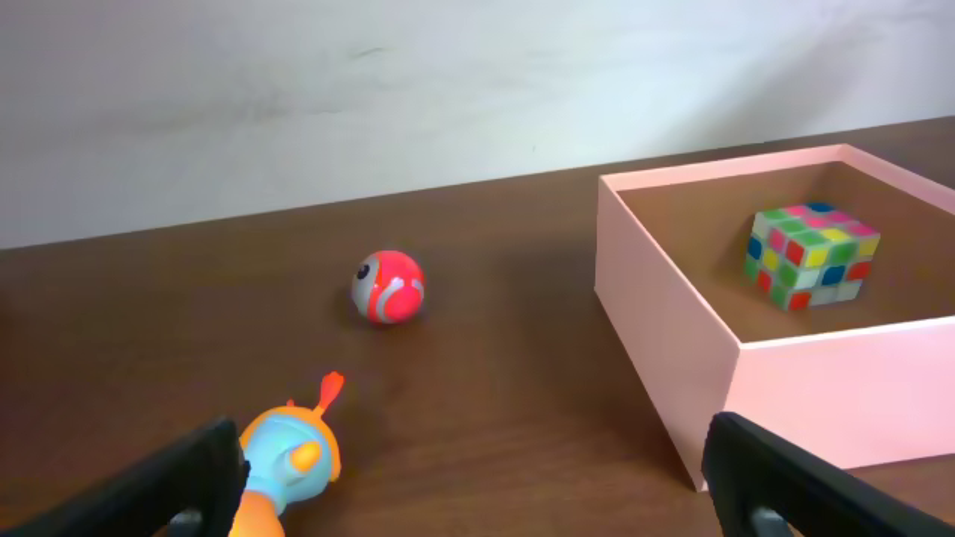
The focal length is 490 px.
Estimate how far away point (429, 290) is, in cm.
43.9
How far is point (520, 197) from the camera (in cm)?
57.5
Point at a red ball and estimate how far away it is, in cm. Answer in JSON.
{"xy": [387, 287], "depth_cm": 37.5}
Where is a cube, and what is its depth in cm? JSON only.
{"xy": [813, 255], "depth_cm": 33.2}
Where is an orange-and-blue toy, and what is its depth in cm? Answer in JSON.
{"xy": [291, 457], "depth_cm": 24.6}
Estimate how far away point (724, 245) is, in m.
0.384
